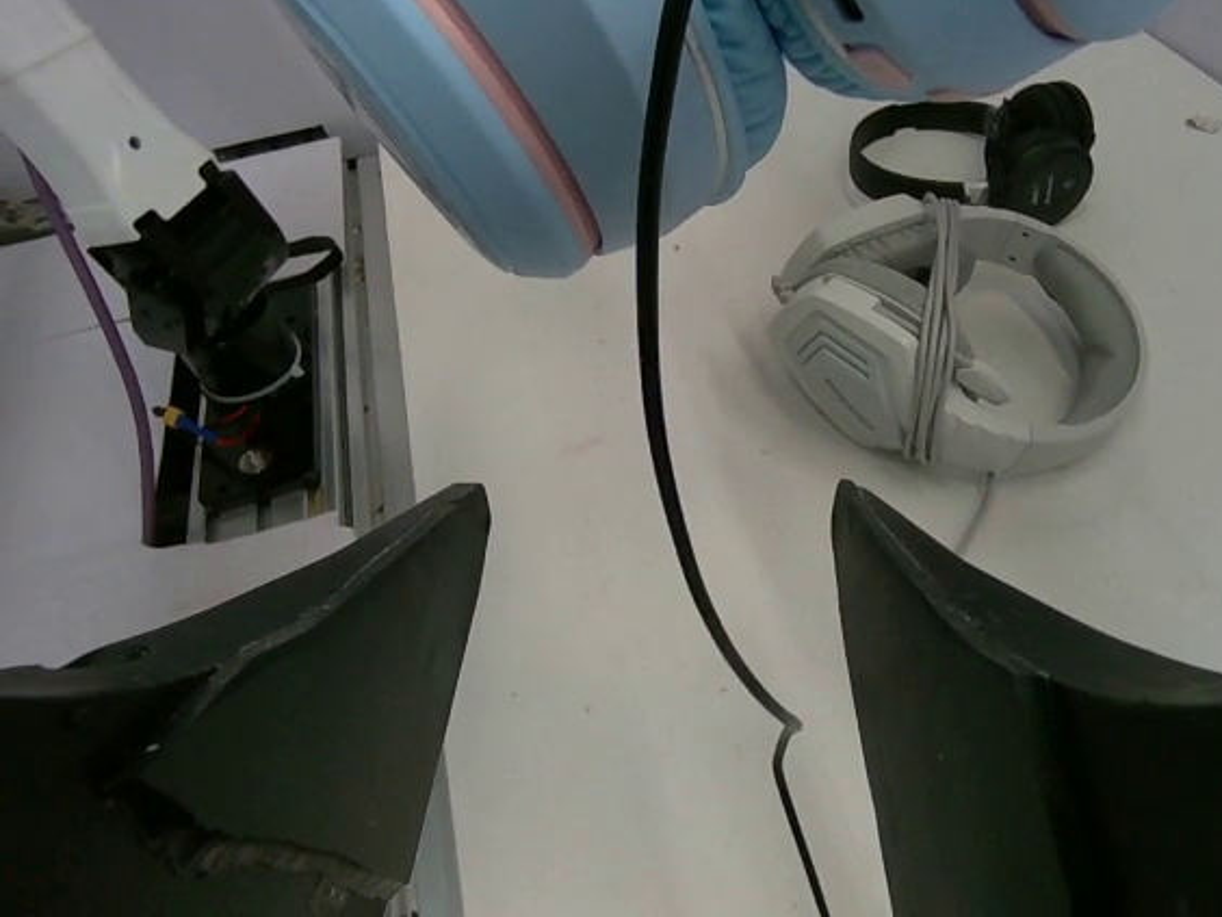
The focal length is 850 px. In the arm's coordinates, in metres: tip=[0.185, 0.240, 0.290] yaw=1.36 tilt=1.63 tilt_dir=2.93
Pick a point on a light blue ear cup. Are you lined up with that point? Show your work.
Light blue ear cup: at (488, 59)
Spot straight below the gripper: (717, 897)
Offset right in the picture ≈ -0.015 m
Offset up in the picture ≈ 0.014 m
Picture right, in the arm's axes = (cos(yaw), sin(yaw)) = (cos(1.36), sin(1.36)) = (0.209, 0.978)
Picture up, in the arm's axes = (-sin(yaw), cos(yaw)) = (-0.978, 0.209)
Move = offset right * picture right + offset up * picture up = -0.015 * (0.209, 0.978) + 0.014 * (-0.978, 0.209) = (-0.017, -0.012) m
Target = tip + move = (0.185, 0.240) + (-0.017, -0.012) = (0.168, 0.228) m
Length of the move = sqrt((-0.017)^2 + (-0.012)^2) = 0.021 m
Lined up (within 0.02 m)? 0.021 >= 0.02, so no
